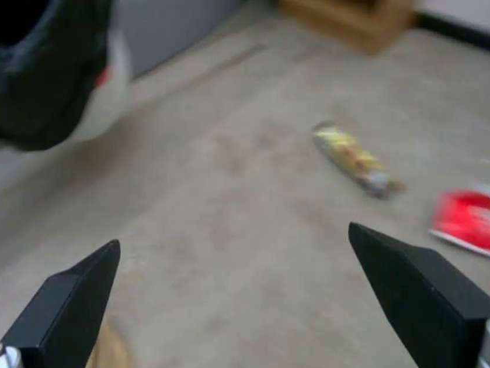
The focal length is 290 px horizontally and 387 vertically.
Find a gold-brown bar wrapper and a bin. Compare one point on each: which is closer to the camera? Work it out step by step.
Gold-brown bar wrapper: pixel (355, 158), depth ≈ 64.9 cm
Bin: pixel (20, 76), depth ≈ 36.8 cm
Depths: 36.8 < 64.9
Answer: bin
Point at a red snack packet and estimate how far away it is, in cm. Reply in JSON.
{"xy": [466, 220], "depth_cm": 52.7}
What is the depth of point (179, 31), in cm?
94.7
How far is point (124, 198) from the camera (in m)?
0.616
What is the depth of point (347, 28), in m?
1.001
